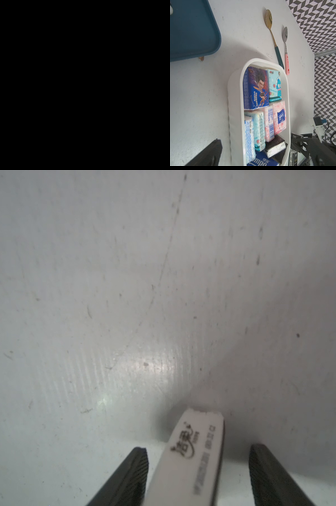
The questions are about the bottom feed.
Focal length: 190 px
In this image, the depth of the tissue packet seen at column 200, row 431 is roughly 2.9 inches.
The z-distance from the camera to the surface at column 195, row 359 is 3.2 inches.
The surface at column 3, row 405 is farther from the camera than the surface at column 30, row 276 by 1.2 inches.
